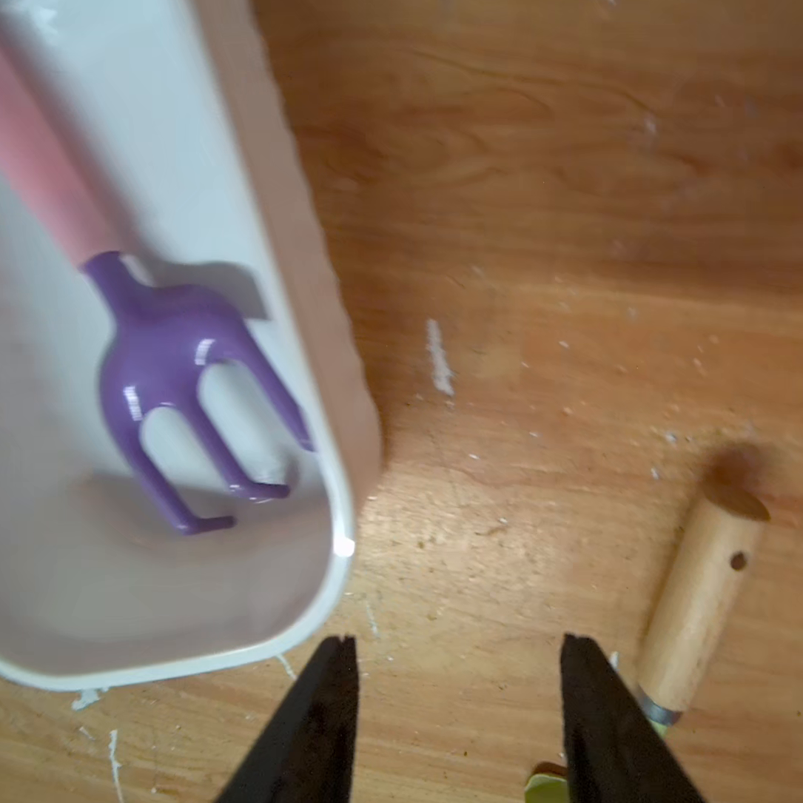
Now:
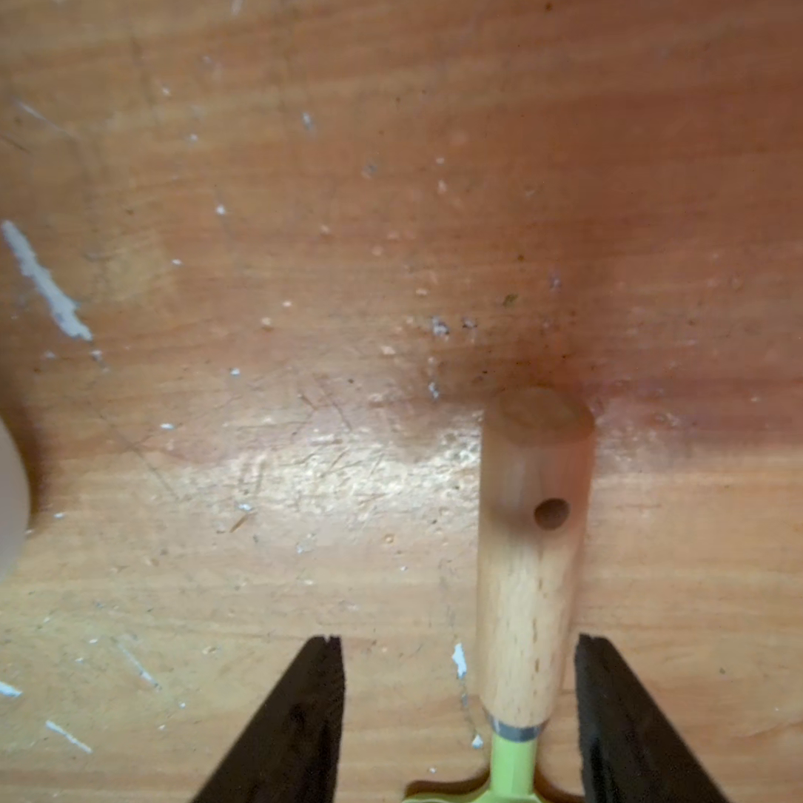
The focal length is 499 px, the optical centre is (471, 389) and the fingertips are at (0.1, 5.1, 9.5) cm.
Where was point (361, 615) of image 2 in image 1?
[552, 615]
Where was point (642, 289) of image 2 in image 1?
[798, 443]
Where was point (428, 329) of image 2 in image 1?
[664, 437]
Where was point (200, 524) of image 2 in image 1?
[466, 525]
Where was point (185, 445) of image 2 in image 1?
[480, 471]
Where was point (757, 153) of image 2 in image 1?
out of view
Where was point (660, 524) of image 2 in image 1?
[777, 592]
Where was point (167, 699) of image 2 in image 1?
[381, 651]
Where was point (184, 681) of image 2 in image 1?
[400, 640]
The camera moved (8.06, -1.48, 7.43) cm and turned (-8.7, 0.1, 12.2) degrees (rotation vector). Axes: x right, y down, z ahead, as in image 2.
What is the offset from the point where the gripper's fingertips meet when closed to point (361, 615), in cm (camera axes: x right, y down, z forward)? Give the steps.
In image 1: (552, 615)
Lens distortion: small
With the camera's turn undone = (552, 615) rotated by (8.7, -0.1, -12.2) degrees = (583, 509)
Parallax in x = 583 - 361 = 222 px
Pixels from centre = 583 - 471 = 112 px
Depth = (focal length * move right - pixels from centre * move ahead) / parallax = (499 * 8.06 - 112 * 7.43) / 222 = (4021.94 - 832.16) / 222 = 3189.78 / 222 = 14.4 cm
Right of the camera ~ -3.2 cm
Down from the camera ~ 6.1 cm
Offset = (right, down, depth) - fingertips = (-3.2, 6.1, 14.4) - (0.1, 5.1, 9.5) = (-3.3, 1.0, 4.9) cm
Between the fingers? no
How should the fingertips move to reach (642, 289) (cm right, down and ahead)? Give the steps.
In image 1: (798, 443)
Lens distortion: small
With the camera's turn undone = (798, 443) rotated by (8.7, -0.1, -12.2) degrees = (795, 297)
Parallax in x = 795 - 642 = 153 px
Pixels from centre = 795 - 471 = 324 px
Depth = (focal length * move right - pixels from centre * move ahead) / parallax = (499 * 8.06 - 324 * 7.43) / 153 = (4021.94 - 2407.32) / 153 = 1614.62 / 153 = 10.6 cm
Right of the camera = (x - centre x) * depth / focal length = (642 - 471) * 10.6 / 499 = 3.6 cm
Down from the camera = (y - centre y) * depth / focal length = (289 - 389) * 10.6 / 499 = -2.1 cm
Offset = (right, down, depth) - fingertips = (3.6, -2.1, 10.6) - (0.1, 5.1, 9.5) = (3.5, -7.2, 1.1) cm
Between the fingers? no
